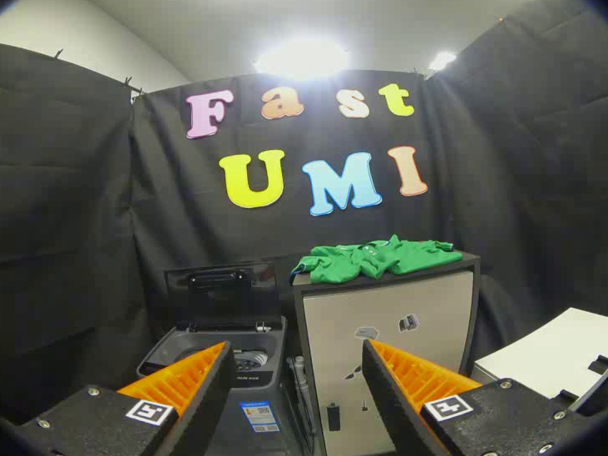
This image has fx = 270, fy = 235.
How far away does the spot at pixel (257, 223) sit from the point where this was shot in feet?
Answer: Looks like 4.2 feet.
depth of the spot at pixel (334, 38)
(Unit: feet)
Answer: It's 7.4 feet away.
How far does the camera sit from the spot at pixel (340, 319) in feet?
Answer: Maybe 1.6 feet.
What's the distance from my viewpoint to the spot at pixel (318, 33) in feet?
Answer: The camera is 7.1 feet from the spot at pixel (318, 33).
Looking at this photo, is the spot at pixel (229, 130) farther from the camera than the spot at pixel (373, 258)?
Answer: yes
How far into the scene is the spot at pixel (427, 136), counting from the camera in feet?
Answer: About 4.4 feet from the camera.
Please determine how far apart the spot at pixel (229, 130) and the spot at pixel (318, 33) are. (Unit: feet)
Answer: Best guess: 6.7 feet.
